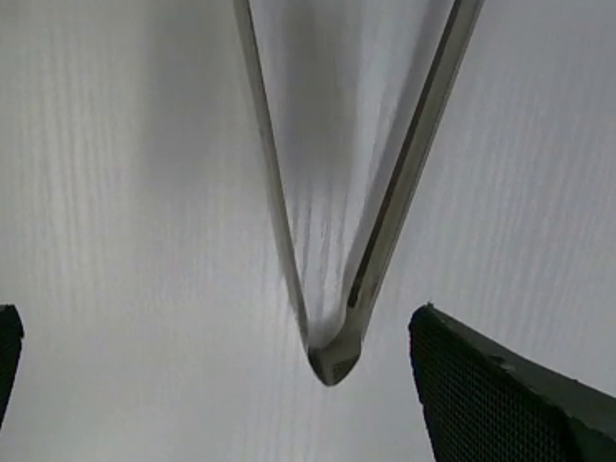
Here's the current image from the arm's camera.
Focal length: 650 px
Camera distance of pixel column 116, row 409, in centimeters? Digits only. 25.3
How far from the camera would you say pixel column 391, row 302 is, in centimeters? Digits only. 24.9
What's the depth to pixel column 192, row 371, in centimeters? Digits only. 25.1
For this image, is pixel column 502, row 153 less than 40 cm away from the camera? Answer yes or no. yes
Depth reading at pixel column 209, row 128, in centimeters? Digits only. 21.8
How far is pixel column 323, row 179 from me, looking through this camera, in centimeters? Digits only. 23.0
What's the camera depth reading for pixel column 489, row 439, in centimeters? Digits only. 10.9
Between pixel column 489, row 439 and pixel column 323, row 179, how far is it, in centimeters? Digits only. 13.3
